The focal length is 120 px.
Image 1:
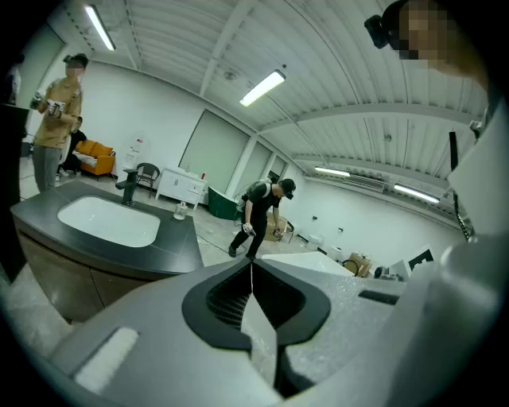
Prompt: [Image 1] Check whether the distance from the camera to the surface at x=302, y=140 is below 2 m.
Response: Nope

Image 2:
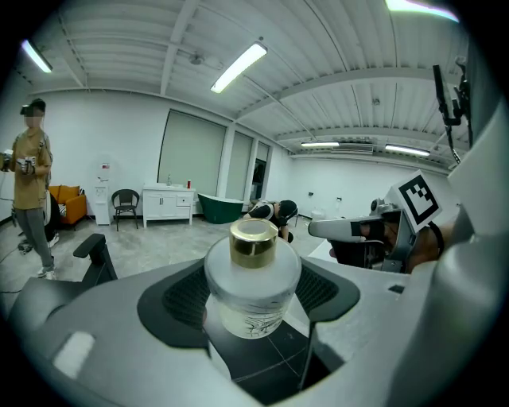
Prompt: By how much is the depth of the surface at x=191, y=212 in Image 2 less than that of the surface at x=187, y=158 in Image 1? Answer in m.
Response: 0.50

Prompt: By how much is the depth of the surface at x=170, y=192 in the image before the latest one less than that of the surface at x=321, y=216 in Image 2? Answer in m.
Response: 1.57

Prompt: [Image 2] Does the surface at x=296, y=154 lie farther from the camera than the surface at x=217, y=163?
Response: Yep

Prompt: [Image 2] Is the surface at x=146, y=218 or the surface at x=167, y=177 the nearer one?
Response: surface at x=146, y=218

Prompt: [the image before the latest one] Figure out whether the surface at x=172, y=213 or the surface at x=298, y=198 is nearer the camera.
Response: surface at x=172, y=213

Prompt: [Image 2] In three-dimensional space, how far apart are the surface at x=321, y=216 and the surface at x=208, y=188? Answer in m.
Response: 3.84

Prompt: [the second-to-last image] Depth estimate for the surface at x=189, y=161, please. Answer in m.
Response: 2.94

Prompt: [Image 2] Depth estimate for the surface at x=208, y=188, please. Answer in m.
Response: 3.21

